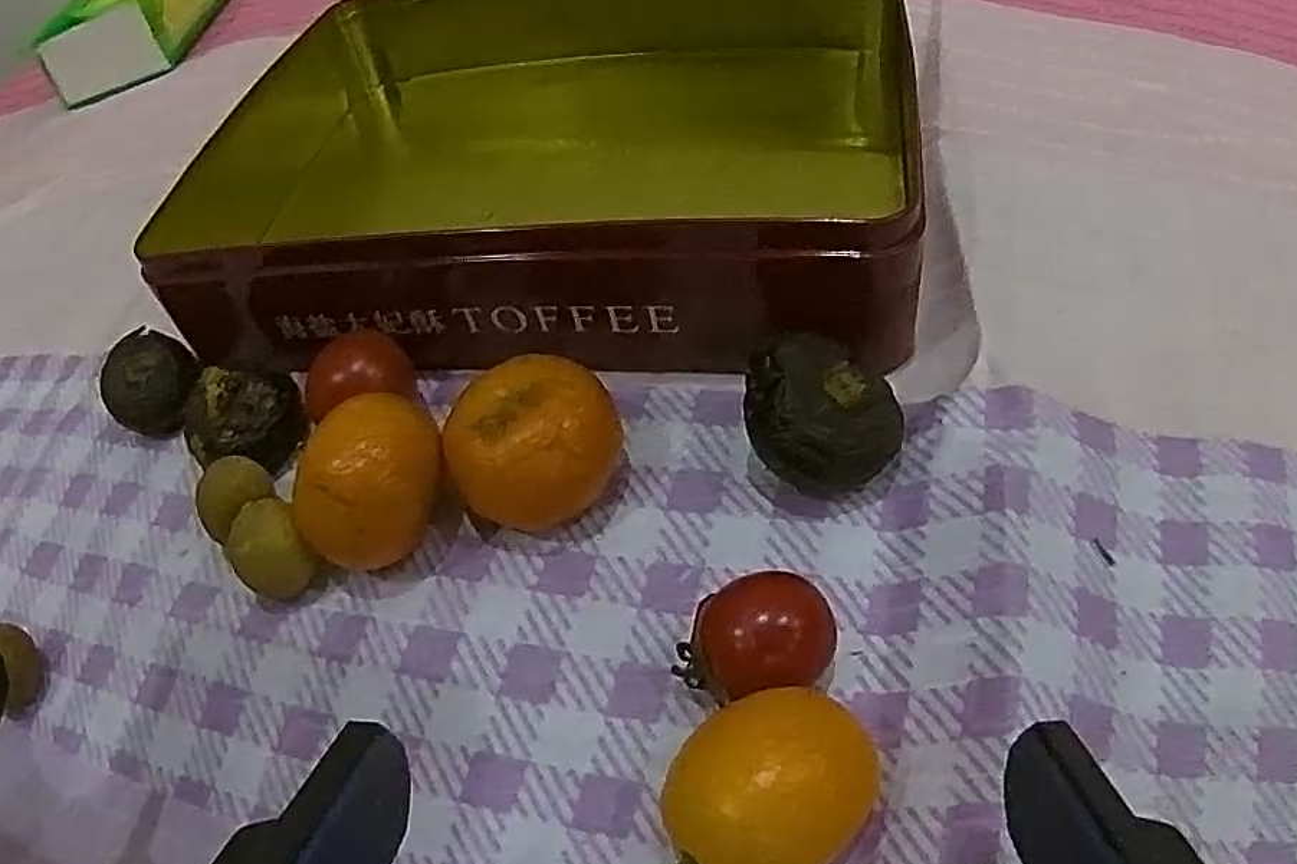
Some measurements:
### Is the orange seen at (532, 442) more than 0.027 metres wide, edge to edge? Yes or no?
yes

